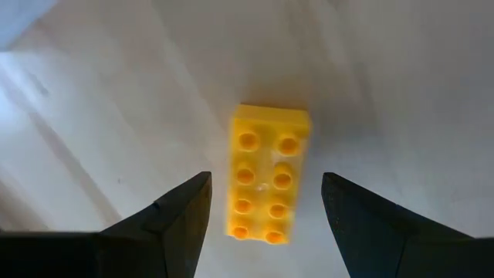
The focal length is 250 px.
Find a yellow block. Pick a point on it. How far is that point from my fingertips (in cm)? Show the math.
Where the fingertips would meet: pixel (272, 185), depth ≈ 11.0 cm
Yellow block: pixel (270, 130), depth ≈ 10.0 cm
Ahead = object depth − fingertip depth = 10.0 − 11.0 = -1.0 cm
Right of the fingertips ≈ -0.1 cm
Down from the fingertips ≈ -2.3 cm
Total distance = √(ahead² + right² + down²) = √((-1.0)² + (-0.1)² + (-2.3)²) = 2.5 cm
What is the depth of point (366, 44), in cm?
10.4
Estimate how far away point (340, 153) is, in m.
0.12
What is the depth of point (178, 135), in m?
0.13
